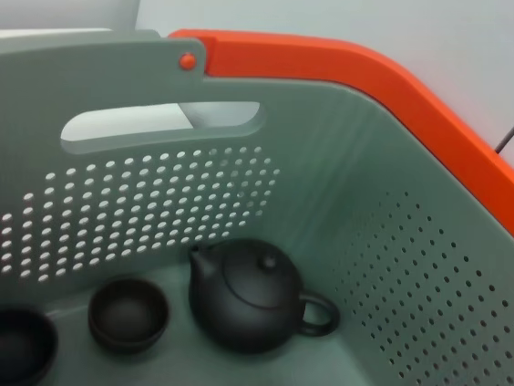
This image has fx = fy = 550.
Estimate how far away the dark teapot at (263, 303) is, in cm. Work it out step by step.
True size ~ 7.2 cm
Edge pixels: (252, 240), (272, 349)
Size in pixels = sqrt((272 - 252)**2 + (349 - 240)**2) = 111 px
Depth = focal length * true size / size in pixels = 550 * 7.2 / 111 = 35.7 cm
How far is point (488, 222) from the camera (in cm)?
29.6
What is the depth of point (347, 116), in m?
0.347
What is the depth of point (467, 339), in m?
0.317
